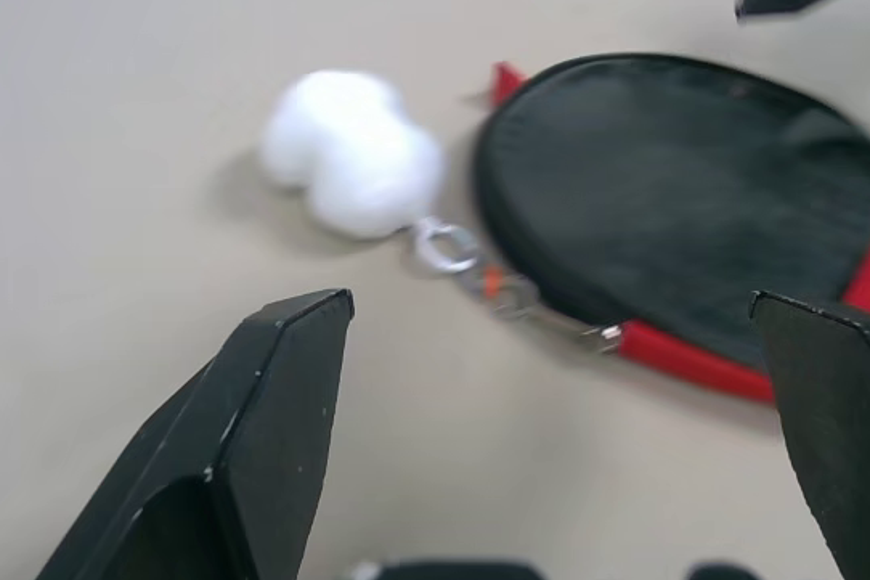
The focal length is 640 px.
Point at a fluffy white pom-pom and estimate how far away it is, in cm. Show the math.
Position in the image: (339, 140)
Opposite edges: (286, 95), (425, 214)
Span in the image = sqrt((425 - 286)^2 + (214 - 95)^2) = 183 px
Physical span: about 6.2 cm
Distance from the camera = focal length * physical span / span in the image = 640 * 6.2 / 183 = 21.7 cm
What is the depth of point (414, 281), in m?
0.218
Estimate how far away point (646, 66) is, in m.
0.315
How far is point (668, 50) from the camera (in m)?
0.353
